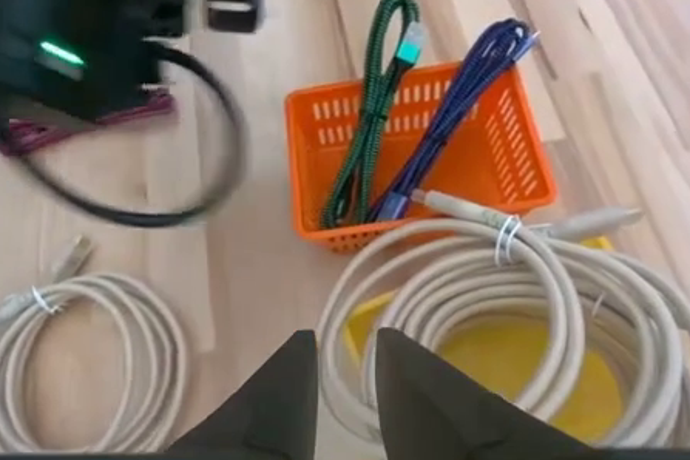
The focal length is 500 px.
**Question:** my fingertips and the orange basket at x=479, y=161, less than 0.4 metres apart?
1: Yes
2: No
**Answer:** 1

